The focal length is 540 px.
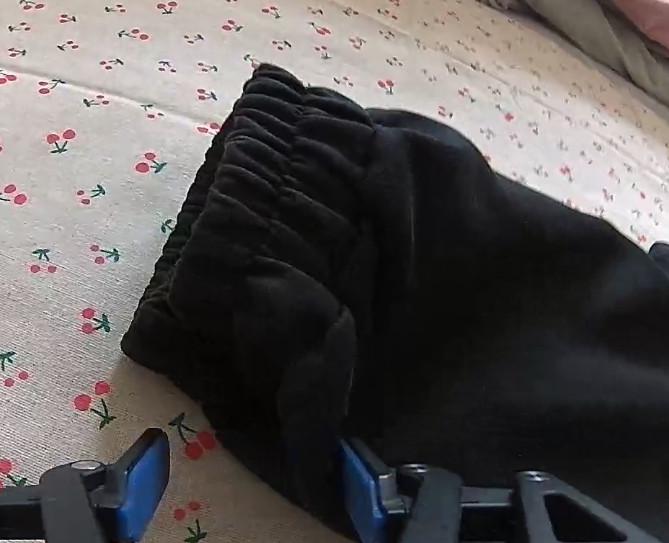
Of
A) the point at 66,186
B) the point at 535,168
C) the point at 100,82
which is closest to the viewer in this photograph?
the point at 66,186

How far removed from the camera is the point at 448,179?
18.6cm

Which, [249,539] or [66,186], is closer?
[249,539]

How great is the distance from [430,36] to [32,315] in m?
0.381

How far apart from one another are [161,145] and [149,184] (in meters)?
0.027

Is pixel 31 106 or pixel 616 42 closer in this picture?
pixel 31 106

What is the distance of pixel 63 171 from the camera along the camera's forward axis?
21.0 cm

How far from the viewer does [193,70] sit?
284mm

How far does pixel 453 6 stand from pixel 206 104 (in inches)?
13.69

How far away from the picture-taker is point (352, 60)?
0.349m

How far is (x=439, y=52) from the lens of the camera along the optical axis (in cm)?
40.9

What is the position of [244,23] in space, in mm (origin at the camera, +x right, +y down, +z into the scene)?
(-55, -169, 331)

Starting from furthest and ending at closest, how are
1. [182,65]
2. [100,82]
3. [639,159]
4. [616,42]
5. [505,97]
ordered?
[616,42] > [639,159] > [505,97] > [182,65] > [100,82]

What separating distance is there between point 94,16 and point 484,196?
10.19 inches

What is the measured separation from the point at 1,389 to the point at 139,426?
0.163 feet

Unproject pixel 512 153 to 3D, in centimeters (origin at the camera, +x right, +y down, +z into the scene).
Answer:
(12.8, -8.4, 36.1)

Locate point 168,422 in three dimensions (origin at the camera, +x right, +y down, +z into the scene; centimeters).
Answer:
(-5.6, 5.1, 17.0)

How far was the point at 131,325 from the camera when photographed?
0.559 feet

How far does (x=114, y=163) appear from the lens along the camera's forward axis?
0.223 meters

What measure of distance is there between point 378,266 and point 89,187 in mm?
130

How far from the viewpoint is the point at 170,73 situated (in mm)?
275

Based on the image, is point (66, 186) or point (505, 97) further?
point (505, 97)

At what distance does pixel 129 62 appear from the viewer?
270 mm
